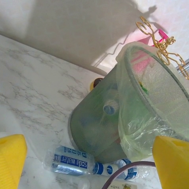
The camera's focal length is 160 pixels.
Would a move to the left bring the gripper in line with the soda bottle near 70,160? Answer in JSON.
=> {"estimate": true}
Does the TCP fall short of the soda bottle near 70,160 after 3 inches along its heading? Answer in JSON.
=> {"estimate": true}
